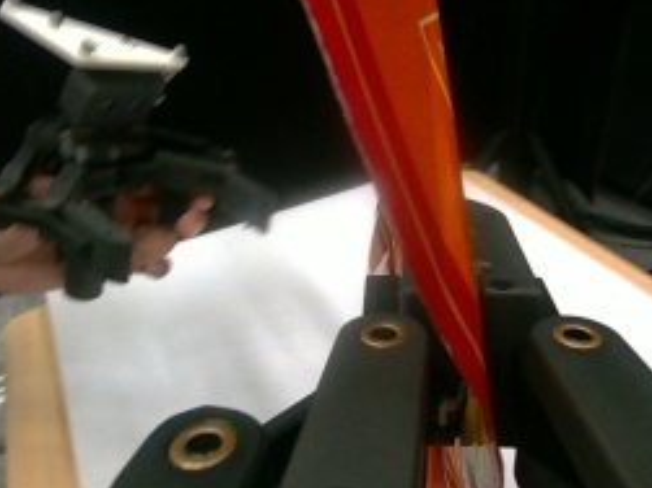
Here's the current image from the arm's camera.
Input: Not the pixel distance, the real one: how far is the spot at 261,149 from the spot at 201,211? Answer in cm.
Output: ~105.7 cm
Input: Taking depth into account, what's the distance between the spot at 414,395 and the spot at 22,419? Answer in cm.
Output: ~51.9 cm
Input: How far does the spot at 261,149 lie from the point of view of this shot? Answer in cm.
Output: ~139.4 cm
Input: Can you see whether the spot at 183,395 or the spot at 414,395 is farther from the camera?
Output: the spot at 183,395
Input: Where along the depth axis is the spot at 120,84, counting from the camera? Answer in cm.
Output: ~30.6 cm
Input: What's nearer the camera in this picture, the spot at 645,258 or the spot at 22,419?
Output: the spot at 22,419
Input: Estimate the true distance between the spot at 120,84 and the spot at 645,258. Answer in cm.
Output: ~163.4 cm
